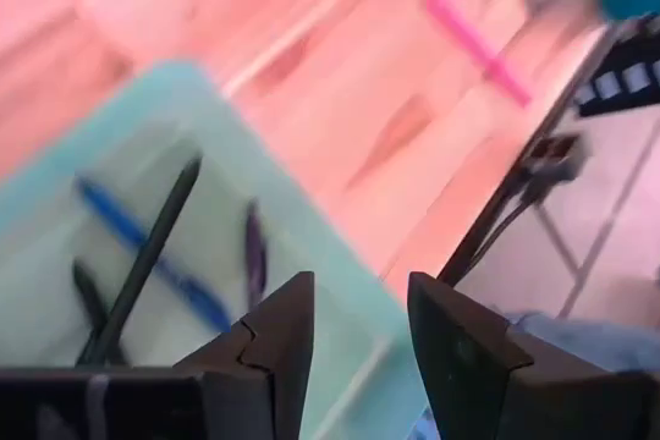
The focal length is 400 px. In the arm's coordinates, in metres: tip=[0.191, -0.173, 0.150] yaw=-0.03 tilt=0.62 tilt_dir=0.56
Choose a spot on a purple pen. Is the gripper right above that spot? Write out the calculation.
Purple pen: pixel (253, 249)
Going straight down, the gripper lands at: (213, 249)
Gap right in the picture ≈ 0.027 m
Gap up in the picture ≈ -0.001 m
Picture right, in the arm's axes = (cos(yaw), sin(yaw)) = (cos(-0.03), sin(-0.03)) = (1.000, -0.030)
Picture up, in the arm's axes = (-sin(yaw), cos(yaw)) = (0.030, 1.000)
Move = gap right * picture right + gap up * picture up = 0.027 * (1.000, -0.030) + (-0.001) * (0.030, 1.000) = (0.027, -0.002) m
Target = tip + move = (0.191, -0.173) + (0.027, -0.002) = (0.218, -0.175) m
Distance to move = sqrt(0.027^2 + (-0.002)^2) = 0.027 m
Lined up (within 0.02 m)? 0.027 >= 0.02, so no
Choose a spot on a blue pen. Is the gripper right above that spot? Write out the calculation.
Blue pen: pixel (133, 232)
Going straight down, the gripper lands at: (213, 249)
Gap right in the picture ≈ -0.047 m
Gap up in the picture ≈ 0.012 m
Picture right, in the arm's axes = (cos(yaw), sin(yaw)) = (cos(-0.03), sin(-0.03)) = (1.000, -0.030)
Picture up, in the arm's axes = (-sin(yaw), cos(yaw)) = (0.030, 1.000)
Move = gap right * picture right + gap up * picture up = -0.047 * (1.000, -0.030) + 0.012 * (0.030, 1.000) = (-0.047, 0.013) m
Target = tip + move = (0.191, -0.173) + (-0.047, 0.013) = (0.144, -0.160) m
Distance to move = sqrt((-0.047)^2 + 0.013^2) = 0.049 m
Lined up (within 0.02 m)? 0.049 >= 0.02, so no
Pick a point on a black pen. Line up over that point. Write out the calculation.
Black pen: pixel (153, 249)
Going straight down, the gripper lands at: (213, 249)
Gap right in the picture ≈ -0.037 m
Gap up in the picture ≈ 0.002 m
Picture right, in the arm's axes = (cos(yaw), sin(yaw)) = (cos(-0.03), sin(-0.03)) = (1.000, -0.030)
Picture up, in the arm's axes = (-sin(yaw), cos(yaw)) = (0.030, 1.000)
Move = gap right * picture right + gap up * picture up = -0.037 * (1.000, -0.030) + 0.002 * (0.030, 1.000) = (-0.037, 0.003) m
Target = tip + move = (0.191, -0.173) + (-0.037, 0.003) = (0.154, -0.170) m
Distance to move = sqrt((-0.037)^2 + 0.003^2) = 0.037 m
Lined up to begin with (within 0.02 m)? 0.037 >= 0.02, so no
